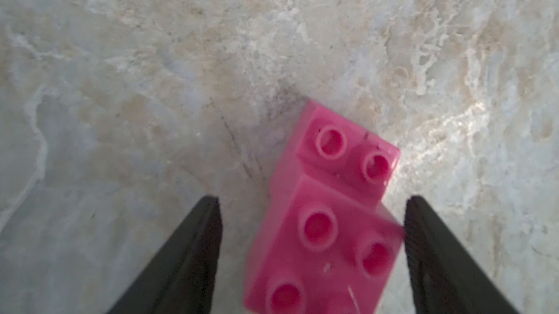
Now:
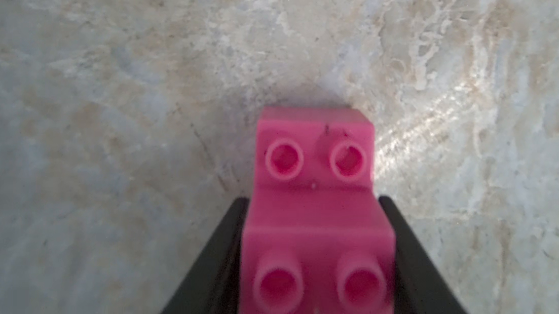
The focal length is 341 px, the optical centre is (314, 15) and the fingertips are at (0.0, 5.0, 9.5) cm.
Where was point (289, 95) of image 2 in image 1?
[306, 95]
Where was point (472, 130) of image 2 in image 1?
[467, 133]
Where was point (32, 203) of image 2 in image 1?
[84, 180]
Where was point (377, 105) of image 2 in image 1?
[383, 106]
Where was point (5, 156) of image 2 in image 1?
[64, 138]
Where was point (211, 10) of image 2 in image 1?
[241, 19]
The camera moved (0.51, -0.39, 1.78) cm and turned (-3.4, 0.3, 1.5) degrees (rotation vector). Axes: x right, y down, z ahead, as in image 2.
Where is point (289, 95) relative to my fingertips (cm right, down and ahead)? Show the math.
In image 1: (306, 95)
Lens distortion: small
Without the rotation = (306, 95) rotated by (3.4, -0.3, -1.5) degrees = (306, 74)
Parallax in y = 74 - 95 = -21 px
Pixels from centre = 74 - 15 = 59 px
Depth = (focal length * move down - pixels from centre * move ahead) / parallax = (341 * (-0.39) - 59 * 1.78) / (-21) = (-132.99 - 105.02) / (-21) = -238.01 / (-21) = 11.3 cm
Right of the camera: about -0.8 cm
Down from the camera: about 2.5 cm
Offset = (right, down, depth) - fingertips = (-0.8, 2.5, 11.3) - (0.0, 5.0, 9.5) = (-0.8, -2.5, 1.8) cm
Between the fingers? no
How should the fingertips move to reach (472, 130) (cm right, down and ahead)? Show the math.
In image 1: (467, 133)
Lens distortion: small
Without the rotation = (467, 133) rotated by (3.4, -0.3, -1.5) degrees = (465, 107)
Parallax in y = 107 - 130 = -23 px
Pixels from centre = 107 - 15 = 92 px
Depth = (focal length * move down - pixels from centre * move ahead) / parallax = (341 * (-0.39) - 92 * 1.78) / (-23) = (-132.99 - 163.76) / (-23) = -296.75 / (-23) = 12.9 cm
Right of the camera: about 6.0 cm
Down from the camera: about 4.1 cm
Offset = (right, down, depth) - fingertips = (6.0, 4.1, 12.9) - (0.0, 5.0, 9.5) = (6.0, -0.9, 3.4) cm
Between the fingers? no
